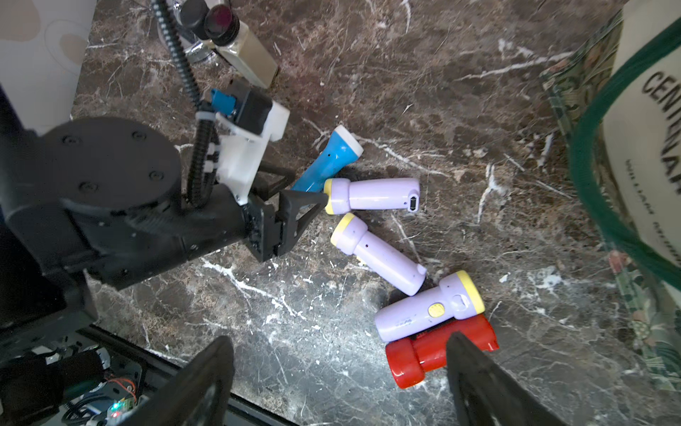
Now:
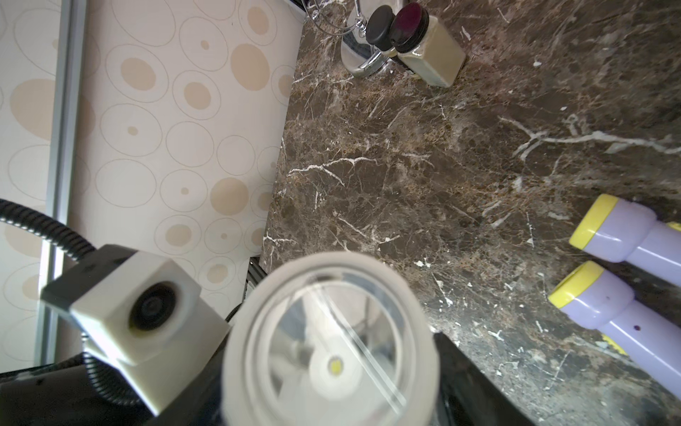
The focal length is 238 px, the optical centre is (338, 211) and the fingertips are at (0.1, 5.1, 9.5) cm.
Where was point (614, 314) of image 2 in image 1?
[357, 241]
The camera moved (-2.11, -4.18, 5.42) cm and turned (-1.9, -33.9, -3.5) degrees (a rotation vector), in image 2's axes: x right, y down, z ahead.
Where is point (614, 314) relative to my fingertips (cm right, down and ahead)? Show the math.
Same point in image 1: (357, 241)
Lens distortion: small
Corrected for the turn = (357, 241) rotated by (1.9, 33.9, 3.5) degrees = (524, 246)
Shift in x = 524 − 614 = -90 px
Pixels from centre = 524 − 338 = 186 px
Depth = (focal length × move right − pixels from centre × move ahead) / shift = (238 × (-2.11) − 186 × 5.42) / (-90) = (-502.18 − 1008.12) / (-90) = -1510.3 / (-90) = 16.8 cm
Right of the camera ≈ 19.5 cm
Down from the camera ≈ 6.8 cm
Offset = (right, down, depth) − fingertips = (19.5, 6.8, 16.8) − (0.1, 5.1, 9.5) = (19.4, 1.7, 7.3) cm
Is that point where the fingertips would close? no
